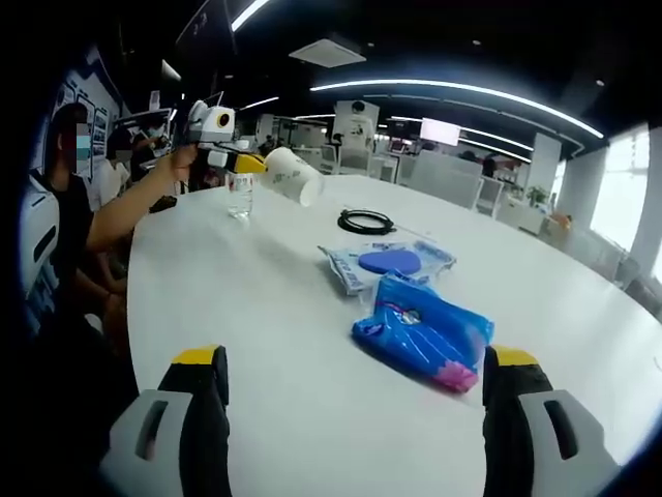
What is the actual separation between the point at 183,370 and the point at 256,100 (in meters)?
6.308

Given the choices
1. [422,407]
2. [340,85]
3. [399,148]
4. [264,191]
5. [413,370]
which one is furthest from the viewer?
[340,85]

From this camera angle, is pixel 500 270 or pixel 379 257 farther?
pixel 500 270

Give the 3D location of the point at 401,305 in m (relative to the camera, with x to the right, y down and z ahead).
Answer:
(0.053, 0.055, 0.218)

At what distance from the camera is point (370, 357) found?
7.76 inches

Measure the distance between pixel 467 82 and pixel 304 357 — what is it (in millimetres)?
4644

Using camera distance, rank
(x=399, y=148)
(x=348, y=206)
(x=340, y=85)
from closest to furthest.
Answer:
(x=348, y=206) → (x=399, y=148) → (x=340, y=85)

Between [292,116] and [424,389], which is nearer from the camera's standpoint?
[424,389]

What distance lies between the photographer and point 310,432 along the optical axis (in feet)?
0.402

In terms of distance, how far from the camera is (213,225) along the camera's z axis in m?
0.413

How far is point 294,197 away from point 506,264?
0.489m

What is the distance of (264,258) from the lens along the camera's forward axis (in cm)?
32.9

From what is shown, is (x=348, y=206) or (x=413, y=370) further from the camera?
(x=348, y=206)

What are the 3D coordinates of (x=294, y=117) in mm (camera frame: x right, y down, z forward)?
(-1458, -3477, 4745)

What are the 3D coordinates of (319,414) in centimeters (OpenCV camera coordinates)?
(-2.5, 12.8, 13.8)

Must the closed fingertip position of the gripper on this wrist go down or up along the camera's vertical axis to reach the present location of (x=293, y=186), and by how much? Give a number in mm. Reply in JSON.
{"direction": "up", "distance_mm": 145}

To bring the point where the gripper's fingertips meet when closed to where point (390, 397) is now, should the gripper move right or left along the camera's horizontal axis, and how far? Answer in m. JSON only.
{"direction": "right", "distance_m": 0.023}

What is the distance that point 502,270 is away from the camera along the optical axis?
0.402m

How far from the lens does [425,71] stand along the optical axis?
9.481 feet

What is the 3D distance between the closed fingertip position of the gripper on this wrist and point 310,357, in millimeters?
90

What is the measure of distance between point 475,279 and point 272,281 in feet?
1.122

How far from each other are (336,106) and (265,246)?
19.031 feet

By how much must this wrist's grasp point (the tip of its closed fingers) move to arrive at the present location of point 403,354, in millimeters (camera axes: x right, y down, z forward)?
(37, 38, 54)

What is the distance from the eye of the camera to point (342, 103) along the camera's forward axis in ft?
15.238

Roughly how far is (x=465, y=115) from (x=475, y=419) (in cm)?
602.1

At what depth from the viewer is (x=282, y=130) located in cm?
483.9

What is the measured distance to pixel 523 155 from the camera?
396.9 centimetres
